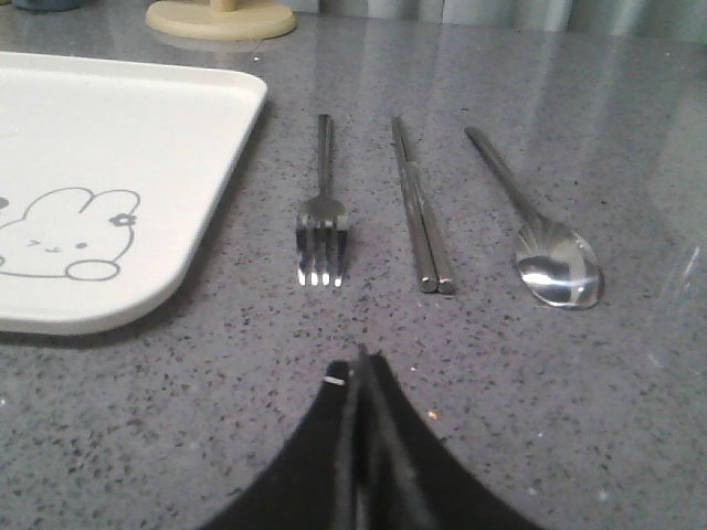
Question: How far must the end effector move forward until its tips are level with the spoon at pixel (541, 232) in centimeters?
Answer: 15.4

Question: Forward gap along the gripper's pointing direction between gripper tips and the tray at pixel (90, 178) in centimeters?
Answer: 17.5

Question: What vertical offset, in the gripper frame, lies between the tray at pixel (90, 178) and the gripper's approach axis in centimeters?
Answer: up 0.8

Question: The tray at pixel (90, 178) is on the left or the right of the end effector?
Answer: left

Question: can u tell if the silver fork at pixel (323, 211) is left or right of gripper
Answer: left

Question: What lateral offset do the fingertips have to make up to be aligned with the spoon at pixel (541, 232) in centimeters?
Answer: right 8.9

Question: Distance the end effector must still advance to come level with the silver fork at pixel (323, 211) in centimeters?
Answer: 13.5

